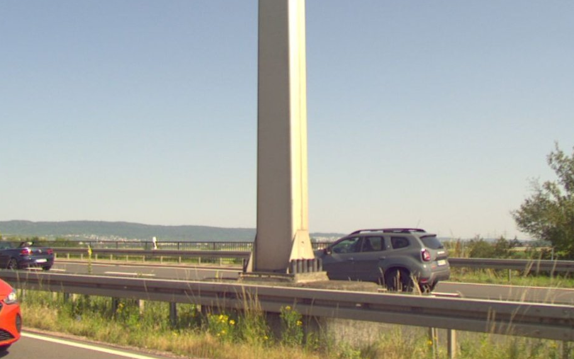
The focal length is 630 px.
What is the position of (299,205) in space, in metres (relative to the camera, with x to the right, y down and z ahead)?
(0.15, 0.33, 7.99)

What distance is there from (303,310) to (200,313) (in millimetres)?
3411

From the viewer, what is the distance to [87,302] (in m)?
11.6

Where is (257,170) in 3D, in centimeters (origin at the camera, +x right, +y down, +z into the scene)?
(-39, -11, 827)

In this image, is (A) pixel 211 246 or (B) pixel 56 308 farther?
(A) pixel 211 246

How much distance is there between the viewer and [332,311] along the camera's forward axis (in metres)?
6.87

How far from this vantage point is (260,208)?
818 centimetres

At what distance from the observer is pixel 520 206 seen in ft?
84.8

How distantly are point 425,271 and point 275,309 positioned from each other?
836 centimetres

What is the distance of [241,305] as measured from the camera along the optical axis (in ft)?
25.3

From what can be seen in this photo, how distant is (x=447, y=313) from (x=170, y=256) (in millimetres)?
24308

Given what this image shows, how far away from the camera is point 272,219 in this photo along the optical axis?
26.5 ft

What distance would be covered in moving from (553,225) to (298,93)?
17201mm

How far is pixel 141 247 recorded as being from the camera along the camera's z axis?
106 ft

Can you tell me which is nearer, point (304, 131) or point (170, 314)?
point (304, 131)

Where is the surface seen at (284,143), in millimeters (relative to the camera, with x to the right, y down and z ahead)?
(-45, -432, 8014)

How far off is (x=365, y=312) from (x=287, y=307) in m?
0.97

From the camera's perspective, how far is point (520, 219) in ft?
79.3

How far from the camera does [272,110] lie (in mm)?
8185

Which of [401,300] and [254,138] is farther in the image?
[254,138]

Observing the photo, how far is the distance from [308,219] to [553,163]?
1863 centimetres

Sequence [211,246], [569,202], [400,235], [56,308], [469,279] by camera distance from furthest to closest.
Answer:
[211,246] → [569,202] → [400,235] → [469,279] → [56,308]

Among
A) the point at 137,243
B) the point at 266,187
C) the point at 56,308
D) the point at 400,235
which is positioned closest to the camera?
the point at 266,187
